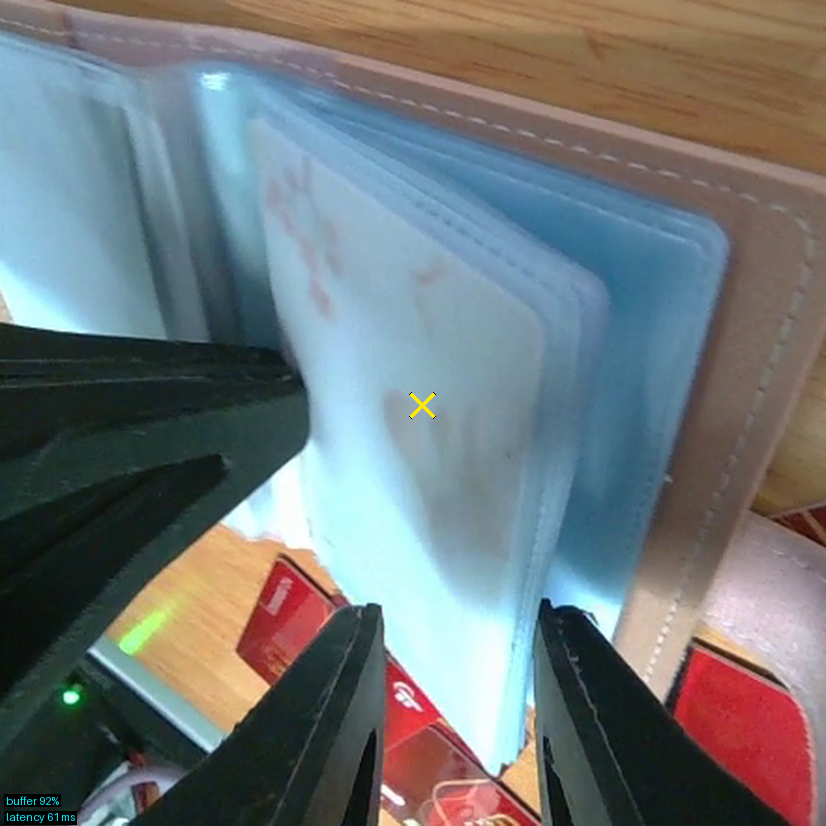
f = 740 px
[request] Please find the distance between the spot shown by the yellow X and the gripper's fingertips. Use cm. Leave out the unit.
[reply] 3
